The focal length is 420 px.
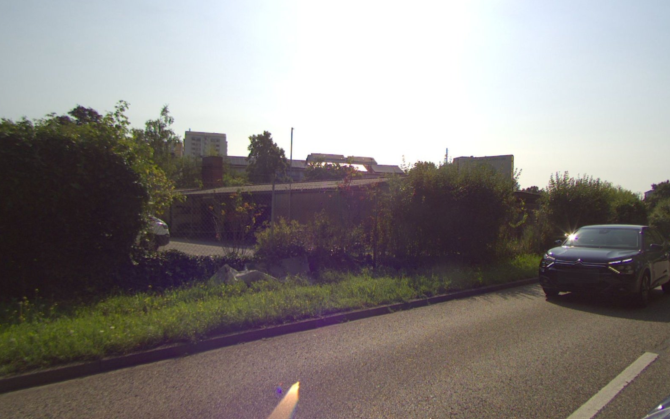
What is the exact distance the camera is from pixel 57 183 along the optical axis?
6.21m

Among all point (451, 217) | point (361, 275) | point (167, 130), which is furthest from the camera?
point (167, 130)

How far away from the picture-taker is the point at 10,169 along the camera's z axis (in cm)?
576

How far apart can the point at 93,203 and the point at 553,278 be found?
8654 mm

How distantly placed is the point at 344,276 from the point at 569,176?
13.4 meters

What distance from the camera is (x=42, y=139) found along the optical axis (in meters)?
6.16

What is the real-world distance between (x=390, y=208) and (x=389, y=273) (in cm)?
232

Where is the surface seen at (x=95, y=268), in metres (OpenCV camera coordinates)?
(-3.87, 0.92, 6.64)

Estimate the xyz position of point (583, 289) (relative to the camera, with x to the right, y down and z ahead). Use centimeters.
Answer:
(473, 147, 820)

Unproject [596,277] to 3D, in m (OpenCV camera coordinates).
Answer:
(4.89, 1.22, 8.07)

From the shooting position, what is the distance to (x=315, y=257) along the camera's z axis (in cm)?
938

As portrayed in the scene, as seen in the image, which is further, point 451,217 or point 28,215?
point 451,217

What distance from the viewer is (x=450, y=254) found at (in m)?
12.6

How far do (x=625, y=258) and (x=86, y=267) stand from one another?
9.34 metres

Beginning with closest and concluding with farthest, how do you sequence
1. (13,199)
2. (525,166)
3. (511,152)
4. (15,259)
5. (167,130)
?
(13,199)
(15,259)
(525,166)
(511,152)
(167,130)

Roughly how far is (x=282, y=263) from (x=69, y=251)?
3971mm

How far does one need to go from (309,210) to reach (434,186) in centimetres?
929

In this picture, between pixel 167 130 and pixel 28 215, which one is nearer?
pixel 28 215

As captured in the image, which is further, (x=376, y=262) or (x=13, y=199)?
(x=376, y=262)

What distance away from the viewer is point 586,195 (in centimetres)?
1751

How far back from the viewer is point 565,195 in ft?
56.3

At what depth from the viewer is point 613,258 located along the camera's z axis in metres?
8.09

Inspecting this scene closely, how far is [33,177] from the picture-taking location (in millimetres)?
5925
